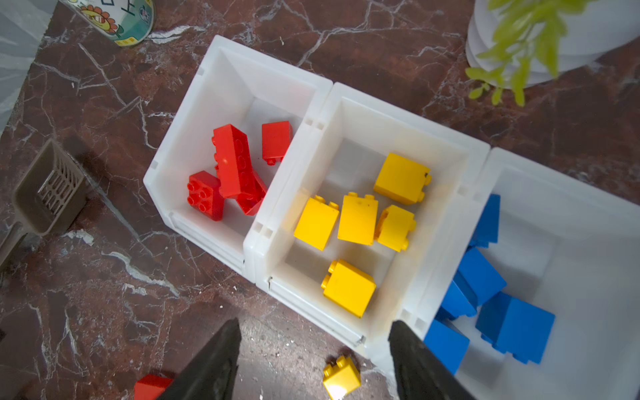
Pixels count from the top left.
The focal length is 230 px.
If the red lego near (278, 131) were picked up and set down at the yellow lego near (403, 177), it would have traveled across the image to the right.
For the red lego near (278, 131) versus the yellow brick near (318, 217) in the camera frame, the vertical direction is up.
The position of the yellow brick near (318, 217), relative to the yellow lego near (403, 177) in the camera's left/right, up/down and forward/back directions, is 7.7 centimetres left, 3.5 centimetres down and 0.9 centimetres forward.
